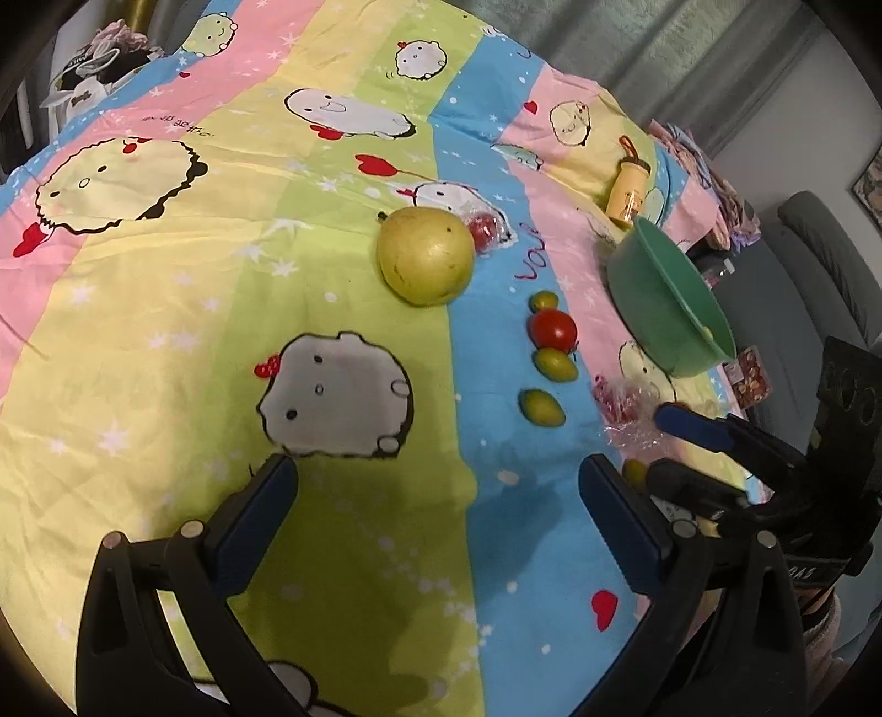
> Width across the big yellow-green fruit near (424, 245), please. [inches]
Maybe 2.1 inches.
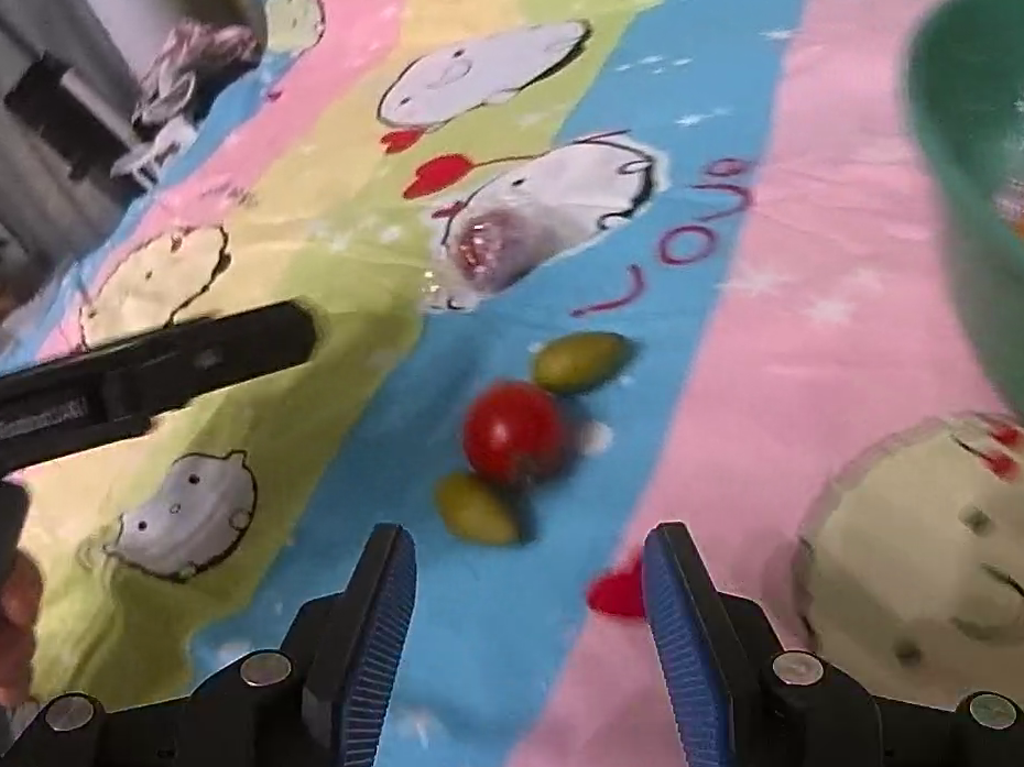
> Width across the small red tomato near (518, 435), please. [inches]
Maybe 1.3 inches.
